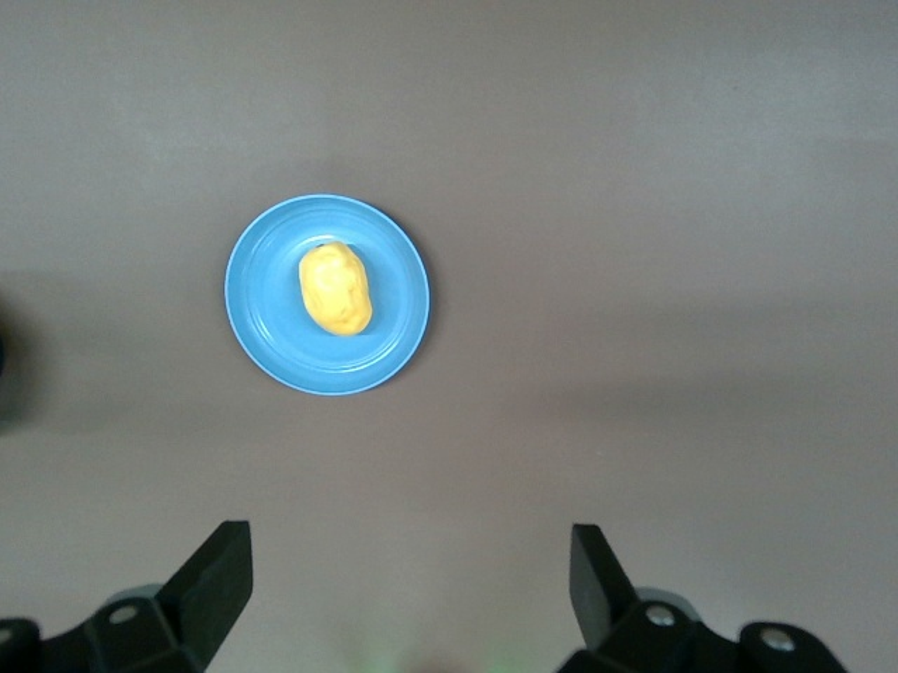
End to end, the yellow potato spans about 9 centimeters.
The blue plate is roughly 20 centimeters across.
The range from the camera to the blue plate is 56 centimeters.
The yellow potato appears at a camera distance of 49 centimeters.
